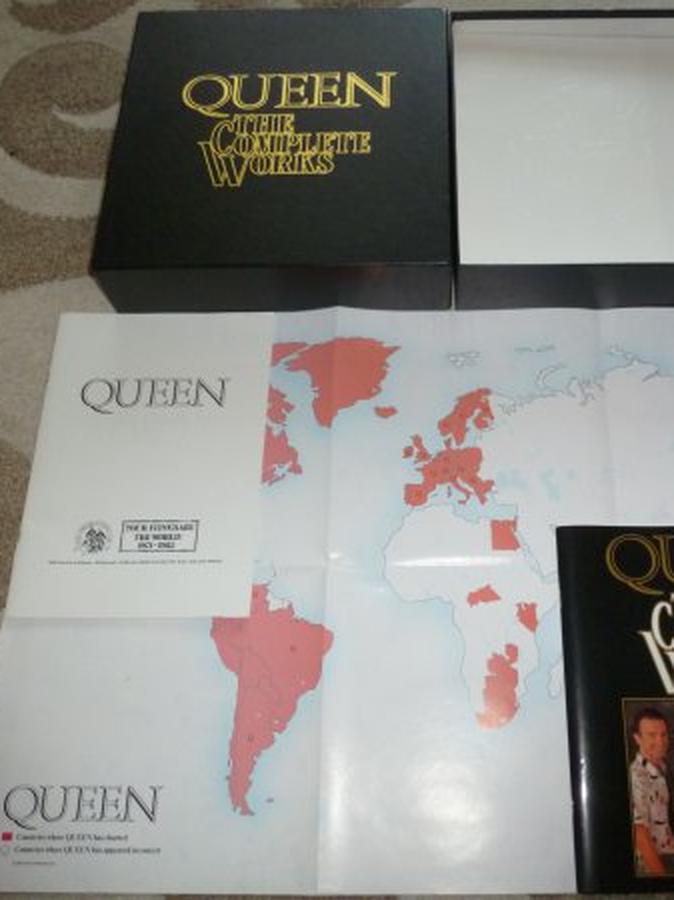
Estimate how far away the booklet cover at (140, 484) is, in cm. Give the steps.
Edge pixels: (140, 315), (140, 619)
Actual size ≈ 27.6 cm
Size in the image = 619 − 315 = 304 px
Focal length ≈ 830 px
Depth = focal length × actual size / size in the image = 830 × 27.6 / 304 = 75.4 cm
